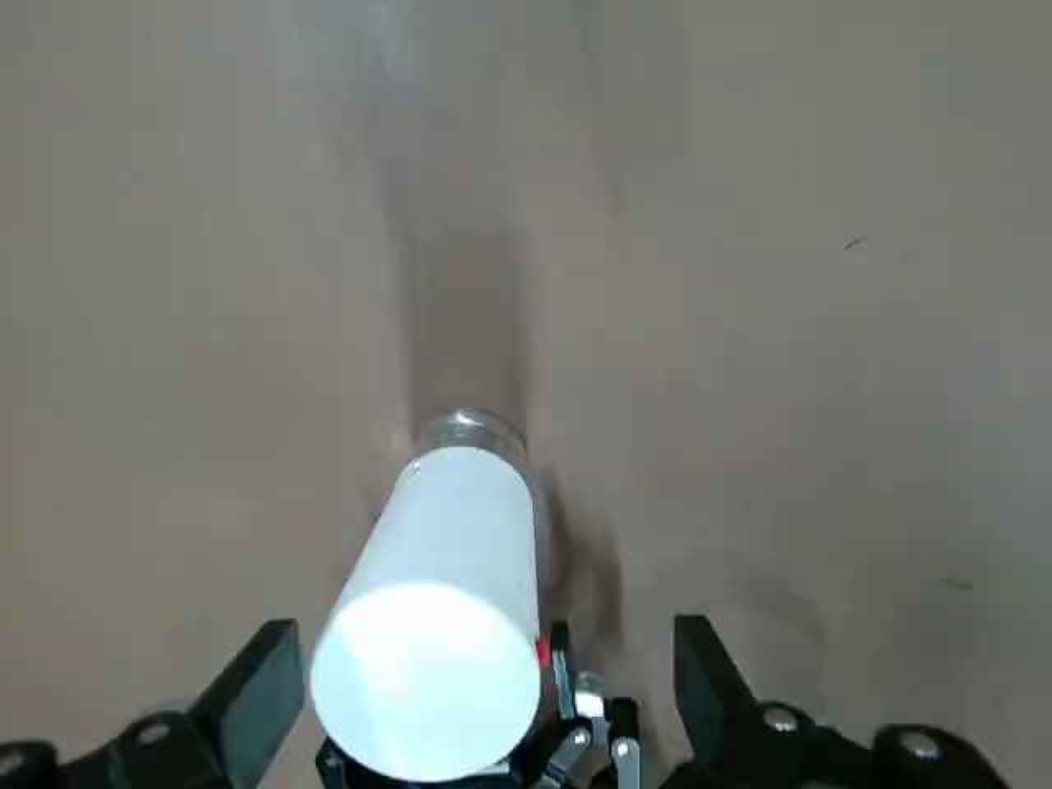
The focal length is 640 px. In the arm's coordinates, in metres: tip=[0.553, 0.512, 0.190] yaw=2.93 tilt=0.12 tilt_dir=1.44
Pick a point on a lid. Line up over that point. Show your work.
Lid: pixel (436, 658)
Where the gripper would land: (494, 598)
Error right in the picture ~ -0.015 m
Error up in the picture ~ -0.011 m
Picture right, in the arm's axes = (cos(yaw), sin(yaw)) = (cos(2.93), sin(2.93)) = (-0.978, 0.210)
Picture up, in the arm's axes = (-sin(yaw), cos(yaw)) = (-0.210, -0.978)
Move = error right * picture right + error up * picture up = -0.015 * (-0.978, 0.210) + (-0.011) * (-0.210, -0.978) = (0.017, 0.008) m
New position = tip + move = (0.553, 0.512) + (0.017, 0.008) = (0.570, 0.520) m
Distance to move = sqrt(0.017**2 + 0.008**2) = 0.019 m
Already lined up (within 0.02 m)? 0.019 < 0.02, so yes
